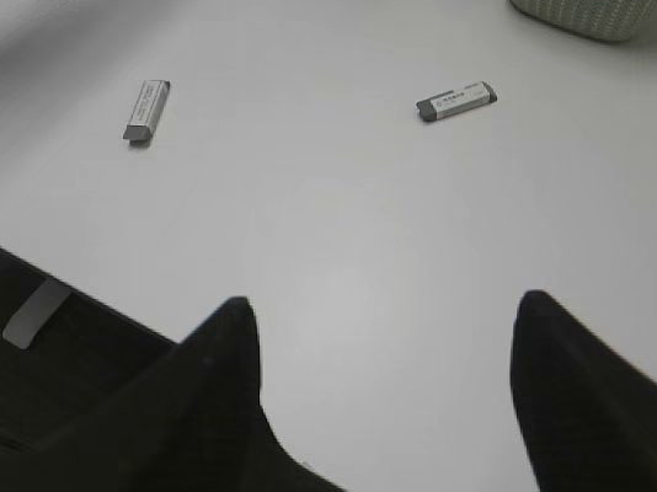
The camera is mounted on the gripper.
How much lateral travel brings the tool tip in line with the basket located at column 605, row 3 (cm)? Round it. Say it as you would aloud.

seventeen centimetres right

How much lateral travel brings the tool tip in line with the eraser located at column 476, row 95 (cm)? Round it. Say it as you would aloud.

seven centimetres right

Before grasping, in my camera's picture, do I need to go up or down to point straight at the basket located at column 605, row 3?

up

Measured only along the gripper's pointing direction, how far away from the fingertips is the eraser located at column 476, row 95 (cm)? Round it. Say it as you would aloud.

thirty-five centimetres

